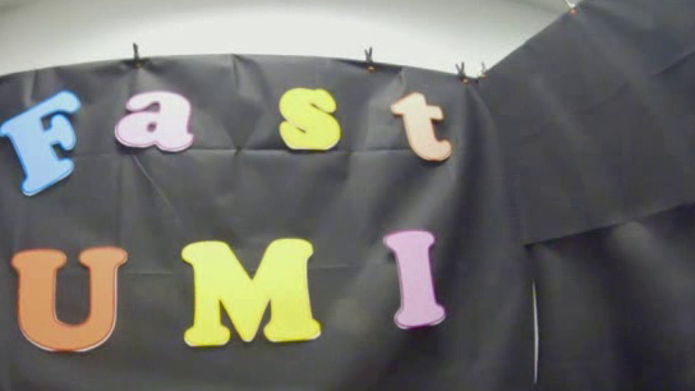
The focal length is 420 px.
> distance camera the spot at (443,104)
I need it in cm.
The camera sees the spot at (443,104) at a depth of 153.0 cm.
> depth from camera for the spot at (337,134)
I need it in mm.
The distance from the camera to the spot at (337,134) is 1336 mm.
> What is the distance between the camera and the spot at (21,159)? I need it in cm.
Looking through the camera, the spot at (21,159) is about 97.7 cm away.
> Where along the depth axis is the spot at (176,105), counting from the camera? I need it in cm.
The spot at (176,105) is at a depth of 122.2 cm.
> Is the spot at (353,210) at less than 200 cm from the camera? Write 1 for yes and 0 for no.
1
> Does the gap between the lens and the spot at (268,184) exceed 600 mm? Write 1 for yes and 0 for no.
1
